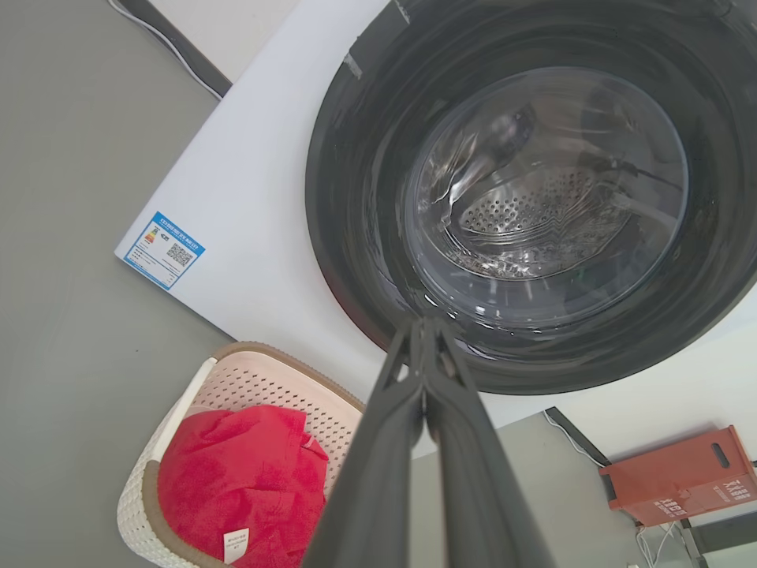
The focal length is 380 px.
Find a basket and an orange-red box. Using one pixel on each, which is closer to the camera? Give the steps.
Basket: at (256, 383), depth ≈ 46.9 cm
Orange-red box: at (682, 472), depth ≈ 127.7 cm
Comparison: 46.9 < 127.7
Answer: basket
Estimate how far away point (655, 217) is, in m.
0.413
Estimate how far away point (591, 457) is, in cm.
141.4
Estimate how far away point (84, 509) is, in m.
0.342
